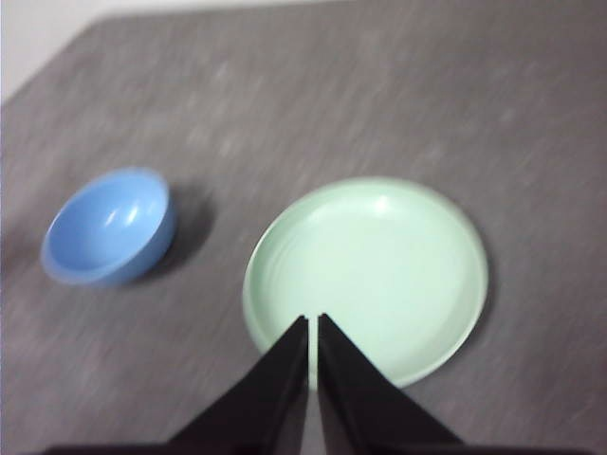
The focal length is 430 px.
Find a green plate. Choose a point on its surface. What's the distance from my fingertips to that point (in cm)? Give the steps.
Where the fingertips would meet: at (314, 328), depth ≈ 12.3 cm
Green plate: at (380, 255), depth ≈ 39.0 cm
Ahead = object depth - fingertip depth = 39.0 - 12.3 = 26.7 cm
Right of the fingertips ≈ 6.3 cm
Down from the fingertips ≈ -0.3 cm
Total distance = sqrt(ahead^2 + right^2 + down^2) = sqrt(26.7^2 + 6.3^2 + (-0.3)^2) = 27.4 cm
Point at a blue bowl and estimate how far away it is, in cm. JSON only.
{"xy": [112, 231], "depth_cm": 47.9}
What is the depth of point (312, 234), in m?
0.42
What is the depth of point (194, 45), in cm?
71.0
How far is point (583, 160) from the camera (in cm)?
39.6
